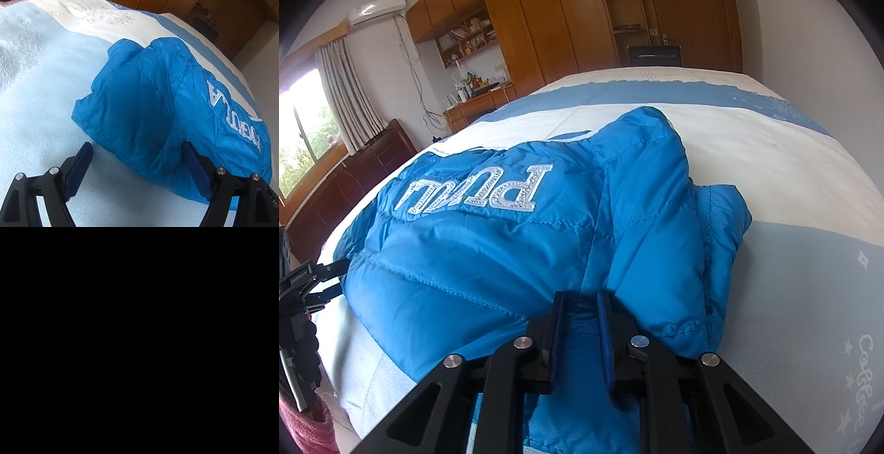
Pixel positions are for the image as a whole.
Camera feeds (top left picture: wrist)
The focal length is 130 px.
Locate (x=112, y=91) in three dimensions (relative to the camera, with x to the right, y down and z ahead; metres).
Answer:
(-0.020, -0.016, 0.098)

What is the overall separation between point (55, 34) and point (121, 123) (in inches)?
10.09

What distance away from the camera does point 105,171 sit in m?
0.120

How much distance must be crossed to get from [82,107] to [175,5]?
2239 mm

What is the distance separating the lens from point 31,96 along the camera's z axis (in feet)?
0.414

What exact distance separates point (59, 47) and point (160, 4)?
2.132 m

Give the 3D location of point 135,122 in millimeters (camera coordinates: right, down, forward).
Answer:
(-3, 7, 100)

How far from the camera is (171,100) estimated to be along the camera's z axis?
140mm

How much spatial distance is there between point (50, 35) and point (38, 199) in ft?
0.923

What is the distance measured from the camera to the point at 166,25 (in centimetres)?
51.0

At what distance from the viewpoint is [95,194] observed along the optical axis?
0.104 metres

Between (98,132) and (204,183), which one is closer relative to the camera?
(204,183)

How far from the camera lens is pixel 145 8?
65.82 inches

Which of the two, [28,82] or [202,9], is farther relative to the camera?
[202,9]

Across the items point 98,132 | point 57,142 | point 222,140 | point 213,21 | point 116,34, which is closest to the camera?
point 98,132

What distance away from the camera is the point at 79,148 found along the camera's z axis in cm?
12.5

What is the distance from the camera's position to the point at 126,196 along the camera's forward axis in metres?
0.115
